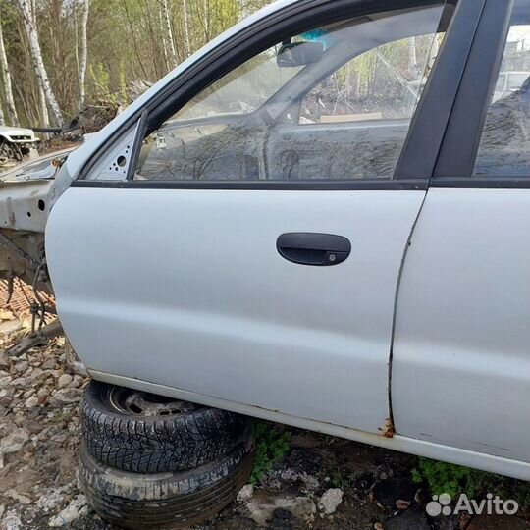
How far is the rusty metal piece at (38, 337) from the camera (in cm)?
256.4
